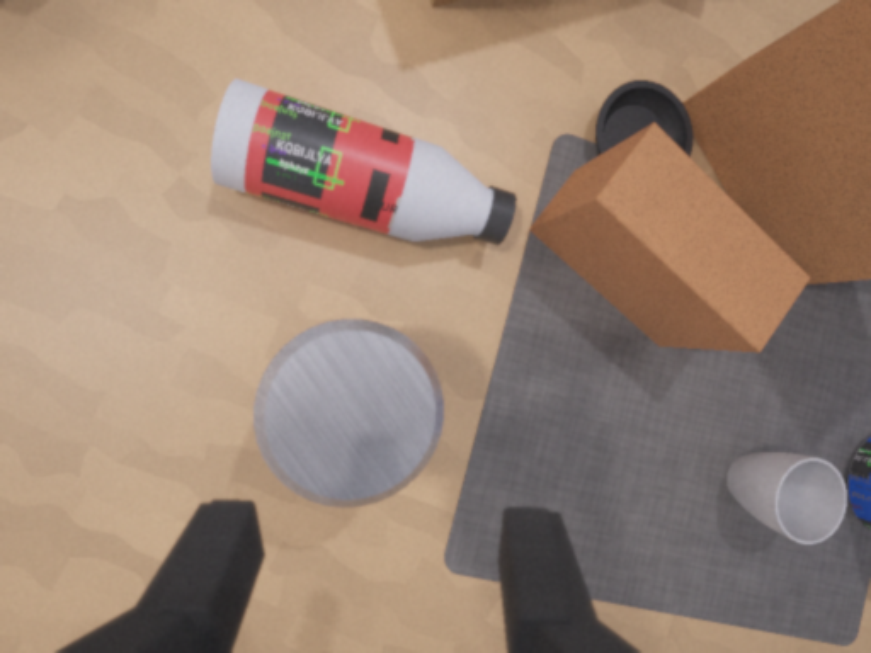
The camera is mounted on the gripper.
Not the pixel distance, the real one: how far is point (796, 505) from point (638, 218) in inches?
Around 9 inches.
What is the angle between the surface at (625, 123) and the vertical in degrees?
Around 90°.
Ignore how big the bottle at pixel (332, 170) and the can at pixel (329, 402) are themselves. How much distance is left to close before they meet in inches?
Around 2 inches.
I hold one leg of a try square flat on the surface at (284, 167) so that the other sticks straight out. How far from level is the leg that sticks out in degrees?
Around 57°.
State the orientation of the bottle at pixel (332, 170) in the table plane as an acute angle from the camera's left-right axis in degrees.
Around 14°.
